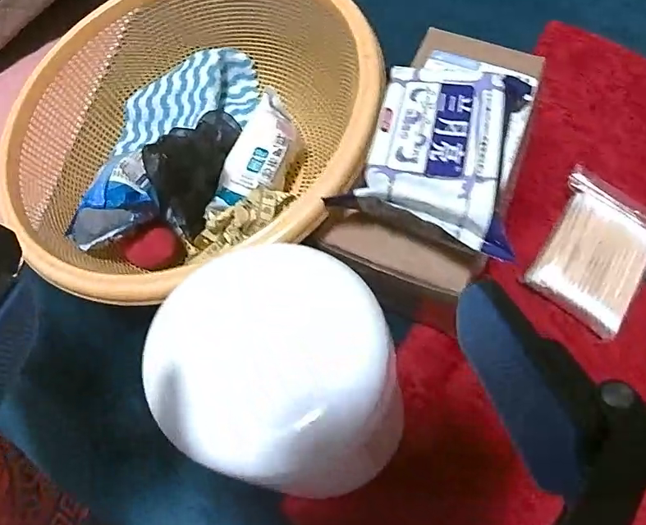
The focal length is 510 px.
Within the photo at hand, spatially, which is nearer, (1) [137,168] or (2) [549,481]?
(2) [549,481]

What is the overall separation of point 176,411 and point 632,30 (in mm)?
481

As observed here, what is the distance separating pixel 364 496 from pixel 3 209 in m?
0.295

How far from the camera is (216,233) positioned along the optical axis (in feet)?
1.060

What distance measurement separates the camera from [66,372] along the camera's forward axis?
1.135ft

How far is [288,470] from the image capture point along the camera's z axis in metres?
0.175

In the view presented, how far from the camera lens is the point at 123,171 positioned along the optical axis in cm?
31.7

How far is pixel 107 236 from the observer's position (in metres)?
0.313

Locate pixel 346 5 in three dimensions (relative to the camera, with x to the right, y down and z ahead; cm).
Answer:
(2.0, -16.6, 29.9)

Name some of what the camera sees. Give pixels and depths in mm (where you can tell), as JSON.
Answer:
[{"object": "white cylindrical paper roll", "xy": [272, 365], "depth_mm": 186}, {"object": "round tan mesh basket", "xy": [354, 54]}, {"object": "white-and-blue wipes pack", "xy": [445, 143], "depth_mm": 241}]

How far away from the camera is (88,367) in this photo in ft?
1.133

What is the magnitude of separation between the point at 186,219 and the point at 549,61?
1.064ft

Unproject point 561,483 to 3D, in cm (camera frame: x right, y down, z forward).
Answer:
(4.3, 4.1, 7.7)

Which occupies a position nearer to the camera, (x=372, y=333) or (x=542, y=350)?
(x=542, y=350)

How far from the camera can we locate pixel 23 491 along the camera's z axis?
0.754 m

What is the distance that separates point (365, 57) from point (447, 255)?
124 mm

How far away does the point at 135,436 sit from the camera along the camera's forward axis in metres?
0.323

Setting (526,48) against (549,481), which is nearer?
(549,481)
